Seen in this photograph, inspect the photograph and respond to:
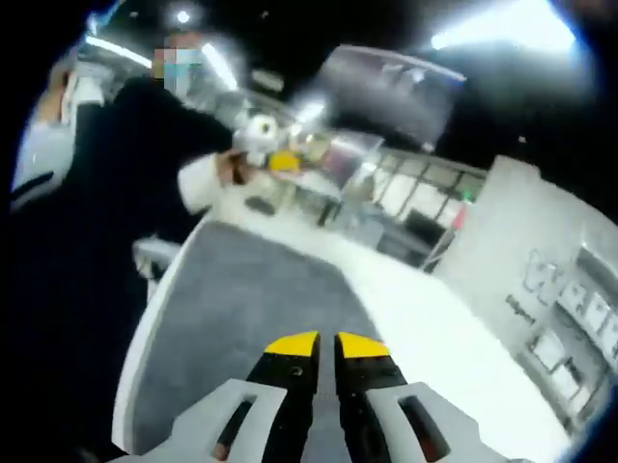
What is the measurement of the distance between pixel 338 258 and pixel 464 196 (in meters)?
3.829

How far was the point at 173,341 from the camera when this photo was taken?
13.7 centimetres

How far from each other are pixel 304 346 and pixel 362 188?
334.7 centimetres

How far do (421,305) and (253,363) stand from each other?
0.553 m

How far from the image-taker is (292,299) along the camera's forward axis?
302mm

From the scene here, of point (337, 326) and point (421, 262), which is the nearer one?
point (337, 326)

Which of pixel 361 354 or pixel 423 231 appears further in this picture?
pixel 423 231

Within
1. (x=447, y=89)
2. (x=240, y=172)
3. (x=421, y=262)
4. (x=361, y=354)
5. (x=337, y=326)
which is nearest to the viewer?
(x=361, y=354)

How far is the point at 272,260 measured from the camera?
37.5cm

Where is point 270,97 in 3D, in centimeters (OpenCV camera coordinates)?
(-126.4, -349.5, 408.1)

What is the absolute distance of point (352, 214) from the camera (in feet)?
9.094

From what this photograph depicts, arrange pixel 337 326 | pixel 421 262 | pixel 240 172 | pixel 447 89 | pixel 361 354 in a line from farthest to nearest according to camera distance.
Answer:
pixel 421 262 > pixel 447 89 > pixel 240 172 > pixel 337 326 > pixel 361 354

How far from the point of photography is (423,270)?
8.793ft

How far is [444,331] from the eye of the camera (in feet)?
1.539

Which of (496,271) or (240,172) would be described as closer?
(240,172)

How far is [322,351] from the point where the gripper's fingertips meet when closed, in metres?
0.136

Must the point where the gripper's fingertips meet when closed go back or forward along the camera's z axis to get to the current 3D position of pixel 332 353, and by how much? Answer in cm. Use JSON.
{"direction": "forward", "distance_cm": 10.7}

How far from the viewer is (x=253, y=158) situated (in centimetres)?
34.8

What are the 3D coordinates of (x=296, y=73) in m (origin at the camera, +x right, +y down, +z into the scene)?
(-0.515, -3.398, 3.175)

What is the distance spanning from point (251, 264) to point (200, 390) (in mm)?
230

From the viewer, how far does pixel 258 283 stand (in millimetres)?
295

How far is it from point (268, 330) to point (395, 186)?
5.161 meters

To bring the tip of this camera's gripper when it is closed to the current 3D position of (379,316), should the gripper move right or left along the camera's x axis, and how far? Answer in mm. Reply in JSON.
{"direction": "right", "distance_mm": 107}

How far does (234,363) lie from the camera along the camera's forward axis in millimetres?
159

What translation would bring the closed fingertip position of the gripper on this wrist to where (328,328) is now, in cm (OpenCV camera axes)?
(-0.1, 7.5, 15.3)

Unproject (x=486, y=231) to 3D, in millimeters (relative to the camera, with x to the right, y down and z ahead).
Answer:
(2184, -97, 2094)

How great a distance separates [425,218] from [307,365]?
161.45 inches
